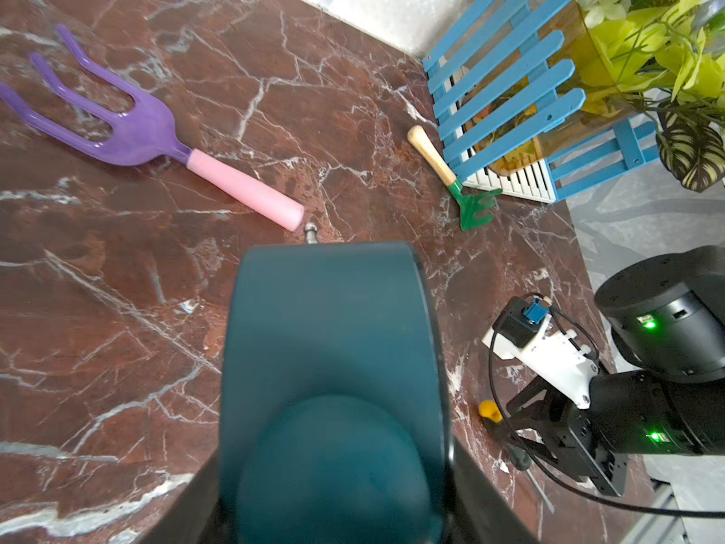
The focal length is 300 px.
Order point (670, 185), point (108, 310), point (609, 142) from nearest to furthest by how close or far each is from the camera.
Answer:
1. point (108, 310)
2. point (609, 142)
3. point (670, 185)

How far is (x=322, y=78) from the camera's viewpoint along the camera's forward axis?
36.5 centimetres

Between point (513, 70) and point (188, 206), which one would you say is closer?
point (188, 206)

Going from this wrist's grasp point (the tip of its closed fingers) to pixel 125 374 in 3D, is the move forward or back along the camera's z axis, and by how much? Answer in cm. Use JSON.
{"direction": "forward", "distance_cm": 9.7}

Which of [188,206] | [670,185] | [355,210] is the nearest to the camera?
[188,206]

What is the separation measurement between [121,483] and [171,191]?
0.193 meters

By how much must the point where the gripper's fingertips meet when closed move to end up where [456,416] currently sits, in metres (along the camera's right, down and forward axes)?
(0.112, 0.103, 0.259)

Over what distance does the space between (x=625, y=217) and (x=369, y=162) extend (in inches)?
24.07

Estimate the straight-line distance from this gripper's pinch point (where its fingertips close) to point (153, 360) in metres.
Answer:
0.176

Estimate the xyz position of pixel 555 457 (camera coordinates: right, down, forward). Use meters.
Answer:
(0.171, 0.155, 0.289)

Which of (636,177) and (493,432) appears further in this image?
(636,177)

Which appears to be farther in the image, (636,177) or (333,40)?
(636,177)

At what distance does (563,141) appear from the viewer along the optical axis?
1.525ft

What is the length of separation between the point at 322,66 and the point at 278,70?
64 millimetres

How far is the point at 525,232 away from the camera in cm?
55.5

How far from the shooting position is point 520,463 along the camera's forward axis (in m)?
0.351

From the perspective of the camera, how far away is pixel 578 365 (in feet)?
0.948

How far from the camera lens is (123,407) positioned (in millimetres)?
188

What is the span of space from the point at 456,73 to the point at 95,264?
535 mm

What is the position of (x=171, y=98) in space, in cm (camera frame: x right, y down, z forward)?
(-16.9, -14.3, 25.4)

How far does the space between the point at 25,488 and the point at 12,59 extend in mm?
263

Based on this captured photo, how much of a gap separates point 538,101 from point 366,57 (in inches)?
8.89

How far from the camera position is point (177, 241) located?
9.05 inches

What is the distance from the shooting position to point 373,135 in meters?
0.392

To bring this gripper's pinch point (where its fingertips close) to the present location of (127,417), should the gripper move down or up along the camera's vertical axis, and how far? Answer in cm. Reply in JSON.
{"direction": "down", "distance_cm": 3.9}

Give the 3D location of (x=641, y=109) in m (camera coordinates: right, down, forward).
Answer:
(0.330, -0.182, 0.391)

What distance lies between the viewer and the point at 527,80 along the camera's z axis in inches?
15.72
